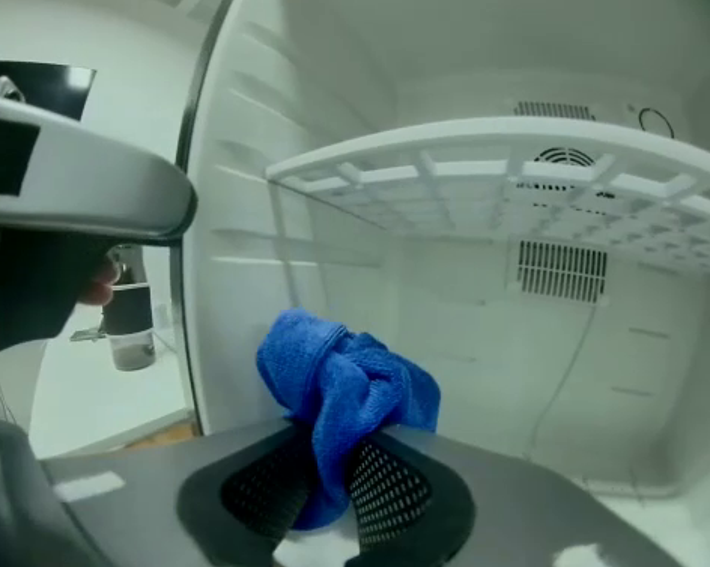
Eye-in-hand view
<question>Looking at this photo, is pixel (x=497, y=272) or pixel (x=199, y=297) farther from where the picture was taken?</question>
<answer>pixel (x=497, y=272)</answer>
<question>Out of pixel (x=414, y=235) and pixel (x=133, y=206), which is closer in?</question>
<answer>pixel (x=133, y=206)</answer>
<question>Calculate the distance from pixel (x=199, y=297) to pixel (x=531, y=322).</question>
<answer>approx. 26.4 cm</answer>
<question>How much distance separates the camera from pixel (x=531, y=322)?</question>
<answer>approx. 19.2 cm</answer>
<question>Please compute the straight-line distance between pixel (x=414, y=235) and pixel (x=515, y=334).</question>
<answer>approx. 14.5 cm</answer>
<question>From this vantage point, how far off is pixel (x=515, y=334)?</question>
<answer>approx. 19.9 cm</answer>
